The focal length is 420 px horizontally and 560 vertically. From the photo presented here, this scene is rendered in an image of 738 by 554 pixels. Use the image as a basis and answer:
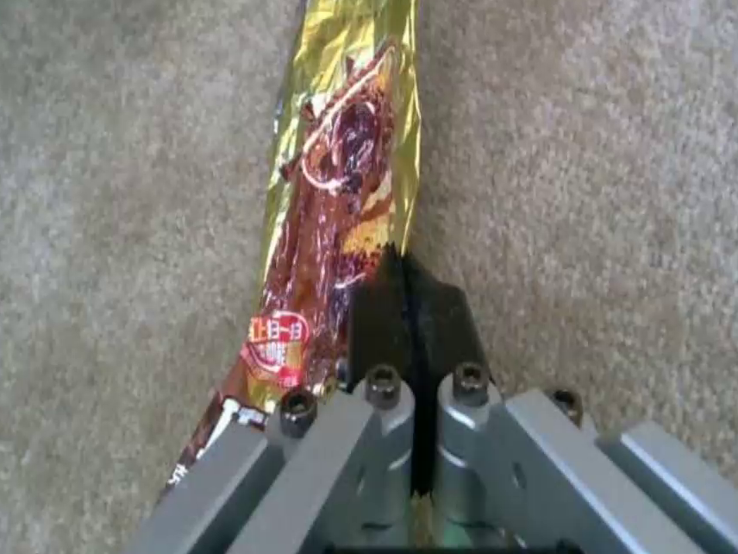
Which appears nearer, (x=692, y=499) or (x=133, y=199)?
(x=692, y=499)

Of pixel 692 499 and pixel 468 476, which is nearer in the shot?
pixel 692 499

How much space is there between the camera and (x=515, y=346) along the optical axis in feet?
0.466

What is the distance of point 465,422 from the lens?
8.8 cm

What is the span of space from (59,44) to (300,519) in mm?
242

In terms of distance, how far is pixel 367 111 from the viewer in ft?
0.459

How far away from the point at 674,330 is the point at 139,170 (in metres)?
0.212

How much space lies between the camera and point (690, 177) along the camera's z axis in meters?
0.146

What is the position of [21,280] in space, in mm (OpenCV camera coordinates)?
(-153, 1, 179)

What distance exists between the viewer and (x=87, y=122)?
0.196 m

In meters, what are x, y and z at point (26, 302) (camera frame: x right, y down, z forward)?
(-0.148, 0.008, 0.176)

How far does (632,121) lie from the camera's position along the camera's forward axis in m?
0.155

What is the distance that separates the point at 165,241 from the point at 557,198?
0.155 meters

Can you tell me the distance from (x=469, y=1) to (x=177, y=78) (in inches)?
5.31

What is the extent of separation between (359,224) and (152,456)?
100mm

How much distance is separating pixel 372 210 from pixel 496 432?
0.069 meters

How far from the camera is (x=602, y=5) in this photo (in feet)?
0.552

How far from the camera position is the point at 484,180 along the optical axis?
15.8 cm

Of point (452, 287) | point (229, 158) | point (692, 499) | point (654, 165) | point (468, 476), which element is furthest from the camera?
point (229, 158)

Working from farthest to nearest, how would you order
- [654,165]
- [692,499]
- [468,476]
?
1. [654,165]
2. [468,476]
3. [692,499]

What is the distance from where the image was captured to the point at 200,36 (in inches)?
7.78

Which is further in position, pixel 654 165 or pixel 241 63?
pixel 241 63

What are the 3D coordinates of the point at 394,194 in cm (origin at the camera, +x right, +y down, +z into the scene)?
(0.8, -2.0, 13.5)
